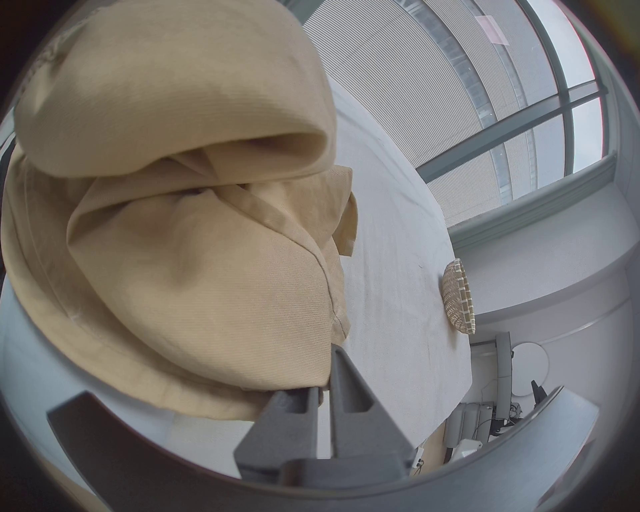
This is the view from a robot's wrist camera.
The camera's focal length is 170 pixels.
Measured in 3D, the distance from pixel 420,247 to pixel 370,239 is 11.0 inches.
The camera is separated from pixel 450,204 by 52.4 inches.
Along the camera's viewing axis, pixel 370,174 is 15.5 inches out.
